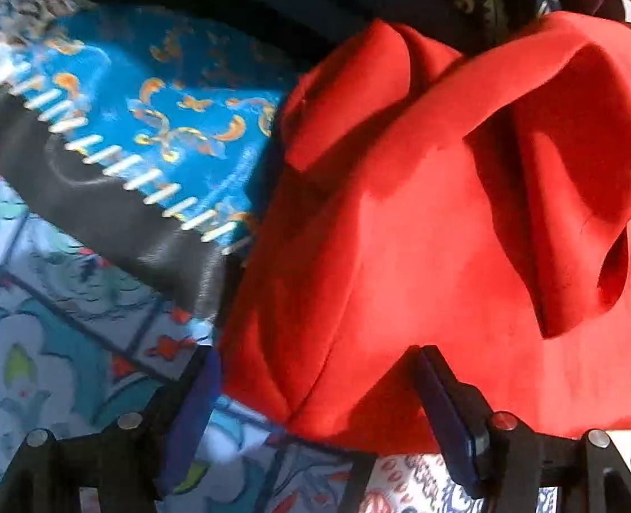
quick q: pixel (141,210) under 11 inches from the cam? yes
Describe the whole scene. A crumpled bright red cloth lies in front of two dark gripper fingers, on top of patterned fabric with blue, teal and white areas. To the upper left is a shiny blue material with gold swirls, edged by a dark band with a row of pale stitch-like marks.
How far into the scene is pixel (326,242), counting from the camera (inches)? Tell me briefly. 3.8 inches.
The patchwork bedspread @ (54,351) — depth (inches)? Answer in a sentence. It's 4.1 inches away.
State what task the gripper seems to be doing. It seems to be handling or picking up a piece of fabric.
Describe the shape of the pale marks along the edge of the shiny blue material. They are short, thin, straight bars set side by side in a row.
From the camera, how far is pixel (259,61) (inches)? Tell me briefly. 6.3 inches or so.
